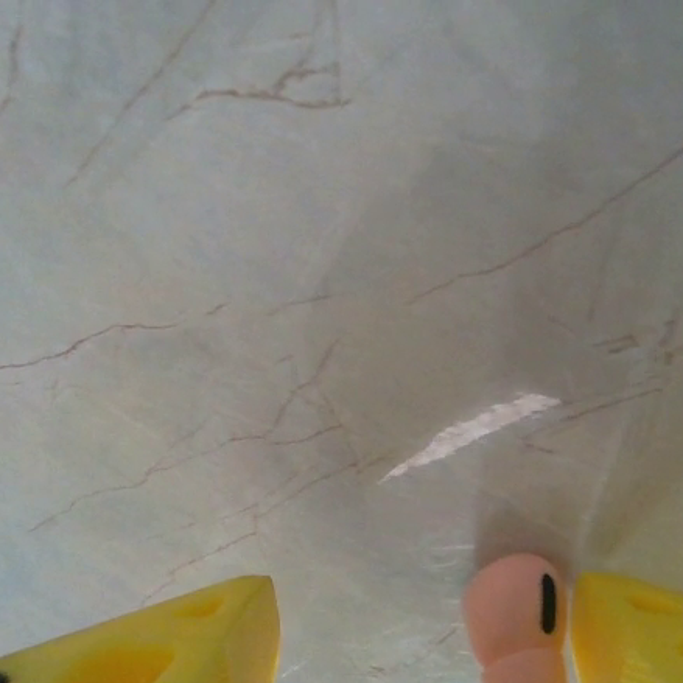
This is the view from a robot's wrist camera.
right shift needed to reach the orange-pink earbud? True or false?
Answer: True.
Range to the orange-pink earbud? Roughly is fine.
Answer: Approximately 9 centimetres.
